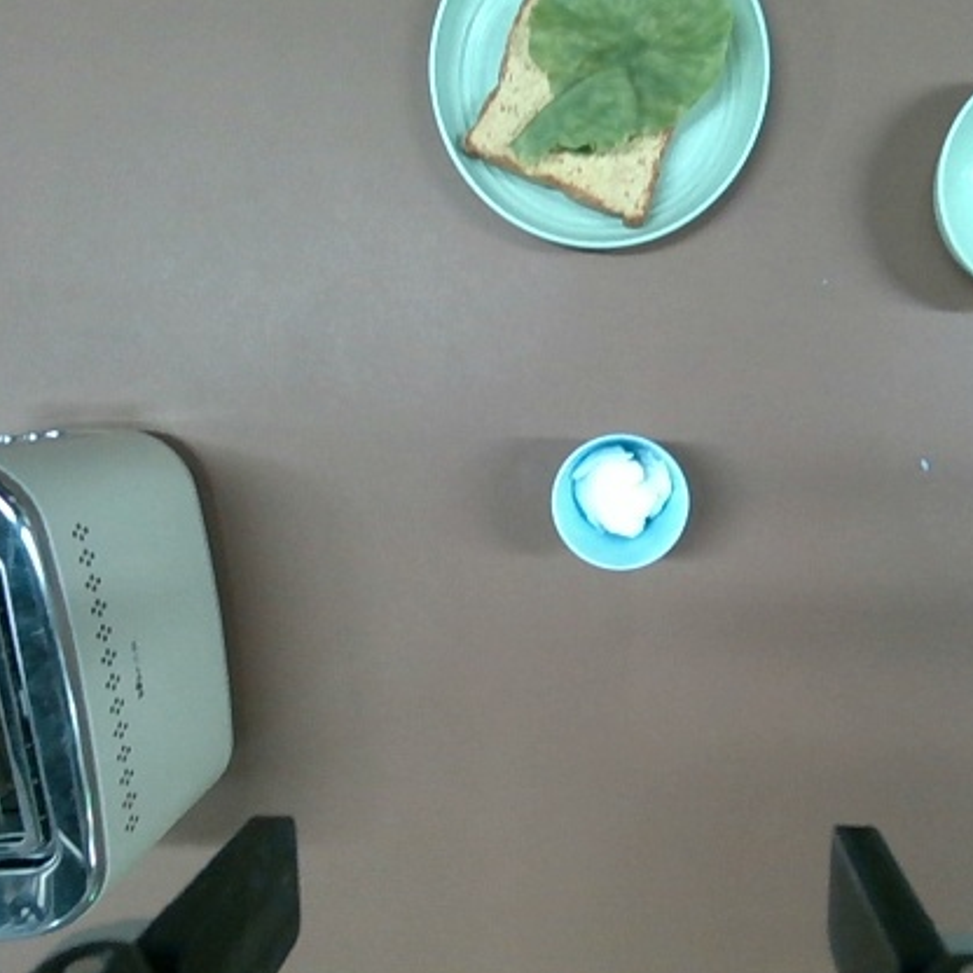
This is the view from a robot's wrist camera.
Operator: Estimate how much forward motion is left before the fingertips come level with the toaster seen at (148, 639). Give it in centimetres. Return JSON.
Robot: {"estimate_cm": 33.8}
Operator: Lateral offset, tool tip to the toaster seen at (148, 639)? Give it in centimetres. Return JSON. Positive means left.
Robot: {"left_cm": 25.5}
